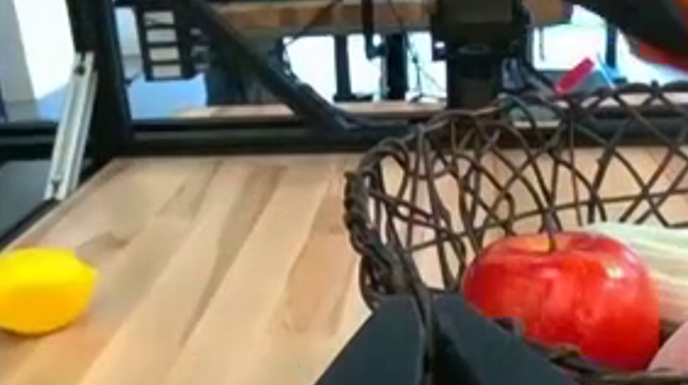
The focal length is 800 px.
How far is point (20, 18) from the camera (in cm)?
383.4
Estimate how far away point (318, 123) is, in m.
0.765
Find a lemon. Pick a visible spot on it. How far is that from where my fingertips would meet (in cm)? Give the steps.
Where the fingertips would meet: at (441, 347), depth ≈ 10.9 cm
Lemon: at (32, 291), depth ≈ 46.3 cm
Forward = object depth - fingertip depth = 46.3 - 10.9 = 35.4 cm
Right of the fingertips ≈ -20.4 cm
Down from the fingertips ≈ 2.8 cm
Distance = √(forward² + right² + down²) = √(35.4² + (-20.4)² + 2.8²) = 41.0 cm
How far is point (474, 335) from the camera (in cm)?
9.1
